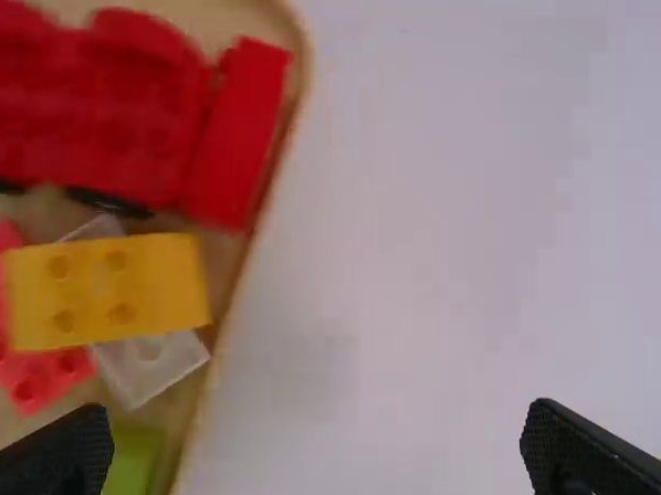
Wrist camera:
Suppose the robot spins its wrist half a turn around the camera's viewing axis. Would the green block located at [125, 476] then appear right or left of the narrow red block located at [238, 126]?
Answer: right
A vertical line sweeps across the photo from left to right. Which does it reach last, the narrow red block located at [238, 126] or the green block located at [125, 476]?
Answer: the narrow red block
To push the four-studded yellow block located at [109, 290] off the nearer of the photo's left and right edges, which side of it do I poke, left or right?
Answer: right
Measured horizontally, which side edge of the photo is a shorter distance from the four-studded yellow block located at [109, 290]: left or right?
Answer: left
